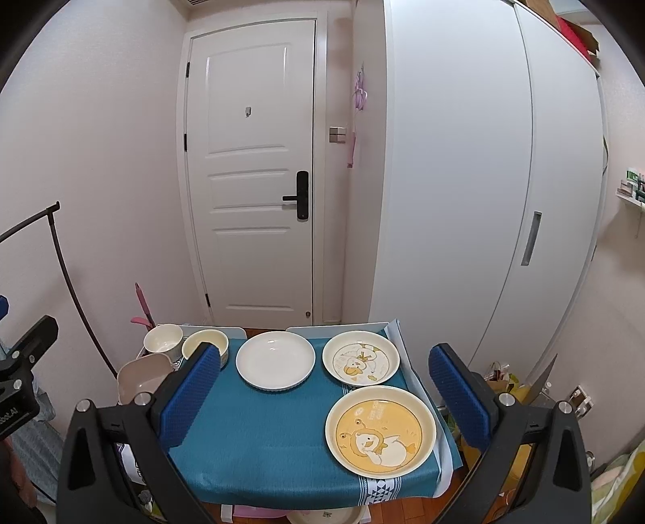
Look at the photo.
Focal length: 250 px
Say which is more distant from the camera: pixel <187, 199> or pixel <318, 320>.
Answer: pixel <318, 320>
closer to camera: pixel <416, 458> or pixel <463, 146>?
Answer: pixel <416, 458>
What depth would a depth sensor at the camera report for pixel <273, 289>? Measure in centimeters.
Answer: about 146.7 centimeters
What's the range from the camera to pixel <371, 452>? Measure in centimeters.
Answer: about 32.2 centimeters
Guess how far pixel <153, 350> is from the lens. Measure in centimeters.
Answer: about 48.2 centimeters
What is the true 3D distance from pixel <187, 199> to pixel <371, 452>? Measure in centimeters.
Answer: about 136.3 centimeters
